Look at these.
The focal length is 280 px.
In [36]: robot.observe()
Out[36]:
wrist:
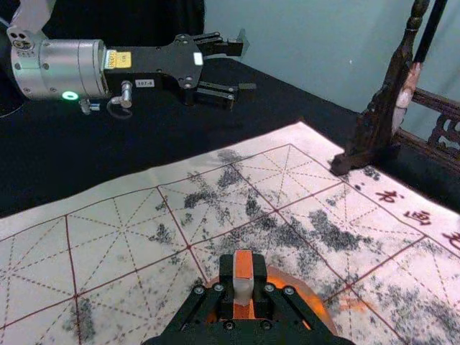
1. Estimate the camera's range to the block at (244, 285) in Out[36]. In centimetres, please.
About 14.6 centimeters
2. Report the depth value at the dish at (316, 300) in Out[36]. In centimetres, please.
About 20.1 centimeters
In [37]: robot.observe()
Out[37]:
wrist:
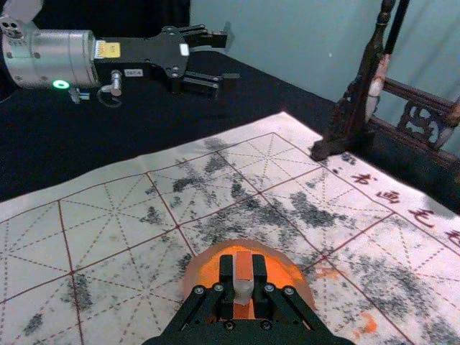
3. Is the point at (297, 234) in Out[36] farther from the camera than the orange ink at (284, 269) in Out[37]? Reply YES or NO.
YES
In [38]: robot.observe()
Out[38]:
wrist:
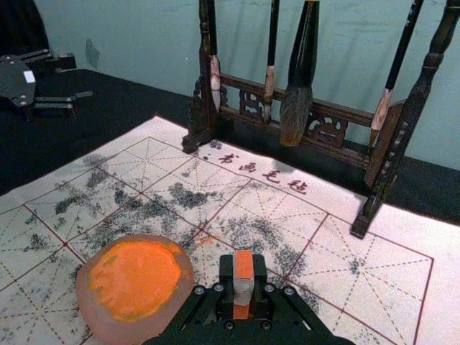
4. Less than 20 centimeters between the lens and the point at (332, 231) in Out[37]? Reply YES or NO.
NO
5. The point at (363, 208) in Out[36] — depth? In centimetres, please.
About 29.5 centimeters
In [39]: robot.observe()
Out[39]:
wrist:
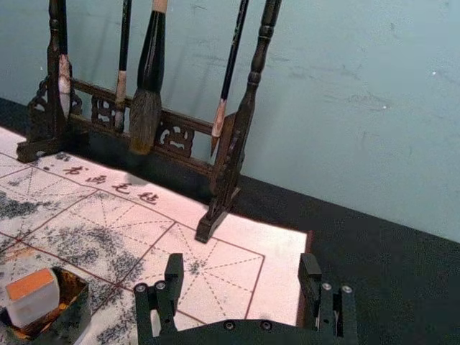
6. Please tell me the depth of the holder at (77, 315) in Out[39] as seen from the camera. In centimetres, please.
About 16.7 centimeters
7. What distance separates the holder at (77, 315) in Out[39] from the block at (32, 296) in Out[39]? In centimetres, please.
About 5.0 centimeters
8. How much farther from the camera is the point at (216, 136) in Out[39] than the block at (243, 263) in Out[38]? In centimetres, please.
13.3 centimeters
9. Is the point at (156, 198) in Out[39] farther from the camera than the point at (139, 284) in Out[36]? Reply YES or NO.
YES
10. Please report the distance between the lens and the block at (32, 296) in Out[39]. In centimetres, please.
About 12.7 centimeters
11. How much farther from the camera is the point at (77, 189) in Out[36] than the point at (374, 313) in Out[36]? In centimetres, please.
About 12.1 centimeters
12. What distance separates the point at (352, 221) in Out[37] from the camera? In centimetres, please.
About 28.1 centimeters
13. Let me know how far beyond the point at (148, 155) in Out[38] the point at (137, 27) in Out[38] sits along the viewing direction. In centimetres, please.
About 16.3 centimeters
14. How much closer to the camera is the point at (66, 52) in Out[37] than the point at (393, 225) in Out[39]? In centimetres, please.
13.3 centimeters
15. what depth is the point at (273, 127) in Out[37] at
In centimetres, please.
About 43.6 centimeters
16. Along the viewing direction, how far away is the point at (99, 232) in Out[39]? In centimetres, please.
About 26.7 centimeters
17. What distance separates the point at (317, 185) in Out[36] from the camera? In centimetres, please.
About 32.8 centimeters
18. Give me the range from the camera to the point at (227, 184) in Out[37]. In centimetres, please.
About 33.1 centimeters
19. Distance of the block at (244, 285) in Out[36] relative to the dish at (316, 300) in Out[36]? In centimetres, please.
About 8.4 centimeters
